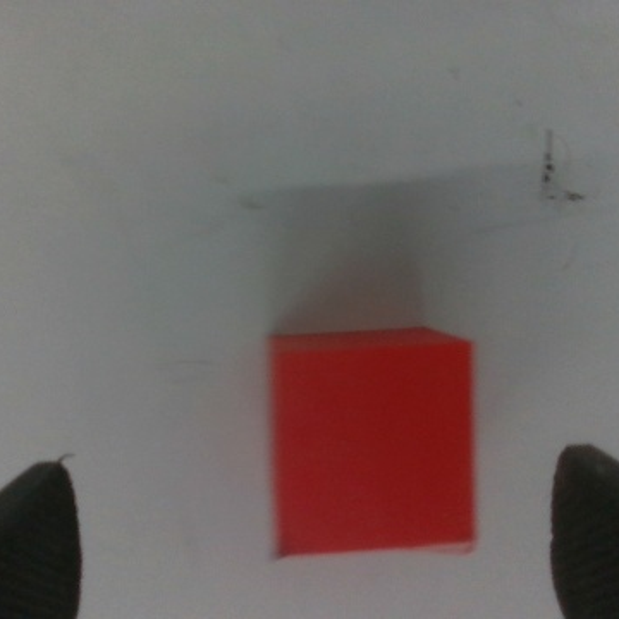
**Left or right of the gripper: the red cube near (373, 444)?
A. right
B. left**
A

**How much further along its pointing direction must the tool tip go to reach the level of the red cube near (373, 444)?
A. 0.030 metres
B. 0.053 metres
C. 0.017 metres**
B

